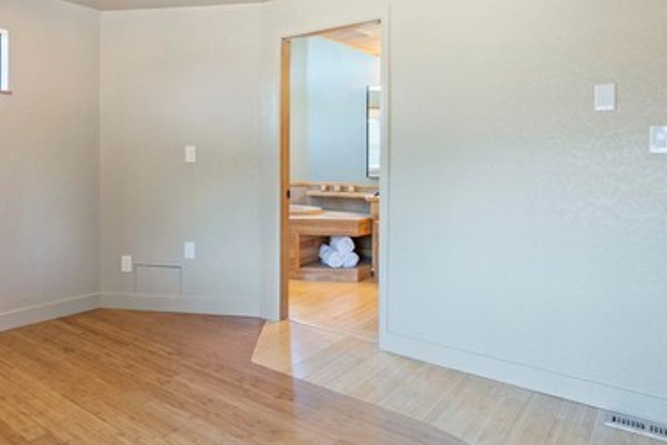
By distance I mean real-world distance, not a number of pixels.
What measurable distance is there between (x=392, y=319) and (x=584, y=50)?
1.75m

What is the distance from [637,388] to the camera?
2583mm

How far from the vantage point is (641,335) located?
2.56m

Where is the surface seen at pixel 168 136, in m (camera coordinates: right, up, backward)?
(-1.28, 0.66, -3.66)

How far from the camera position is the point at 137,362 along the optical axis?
282 centimetres

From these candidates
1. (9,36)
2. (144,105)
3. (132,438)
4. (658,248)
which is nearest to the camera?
(132,438)

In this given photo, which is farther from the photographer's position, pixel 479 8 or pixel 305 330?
pixel 305 330

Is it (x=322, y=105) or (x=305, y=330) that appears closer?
(x=305, y=330)

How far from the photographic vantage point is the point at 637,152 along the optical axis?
248cm

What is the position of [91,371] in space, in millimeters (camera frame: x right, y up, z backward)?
(-1324, -807, -2654)

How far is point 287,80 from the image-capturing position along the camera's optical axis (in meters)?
3.58

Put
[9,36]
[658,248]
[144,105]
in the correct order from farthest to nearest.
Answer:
[144,105]
[9,36]
[658,248]

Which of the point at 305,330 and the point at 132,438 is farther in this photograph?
the point at 305,330

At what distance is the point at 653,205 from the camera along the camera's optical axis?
8.13ft

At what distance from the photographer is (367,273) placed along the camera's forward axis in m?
5.18

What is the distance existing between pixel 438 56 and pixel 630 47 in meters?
0.87

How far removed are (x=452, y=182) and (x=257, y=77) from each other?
1587 mm

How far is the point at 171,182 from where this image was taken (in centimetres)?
369

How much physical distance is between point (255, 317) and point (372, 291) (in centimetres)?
130

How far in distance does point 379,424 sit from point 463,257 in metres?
1.03

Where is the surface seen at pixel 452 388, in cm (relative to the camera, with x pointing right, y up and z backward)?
(56, -82, -279)

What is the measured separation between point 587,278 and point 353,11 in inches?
76.9

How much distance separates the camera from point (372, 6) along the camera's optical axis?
306cm
